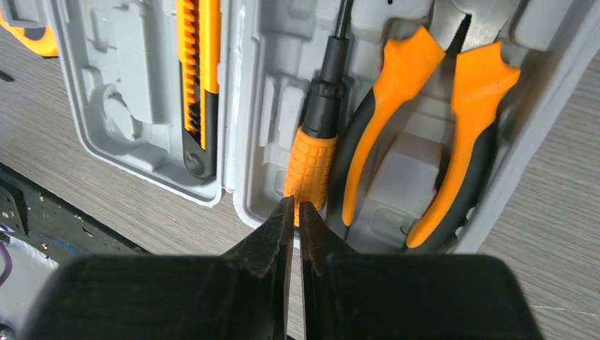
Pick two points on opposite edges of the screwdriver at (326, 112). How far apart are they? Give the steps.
Real size ≈ 1.5 cm
Edge pixels: (305, 108), (338, 115)
Apparent size = √((338 - 305)² + (115 - 108)²) = 34 px
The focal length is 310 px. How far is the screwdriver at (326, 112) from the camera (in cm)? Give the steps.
Depth = focal length × real size / apparent size = 310 × 1.5 / 34 = 13.7 cm
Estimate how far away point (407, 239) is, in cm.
14.5
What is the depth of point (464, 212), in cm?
12.6
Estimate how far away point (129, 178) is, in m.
0.249
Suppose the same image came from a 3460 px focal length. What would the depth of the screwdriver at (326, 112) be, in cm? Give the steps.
Depth = focal length × real size / apparent size = 3460 × 1.5 / 34 = 152.6 cm
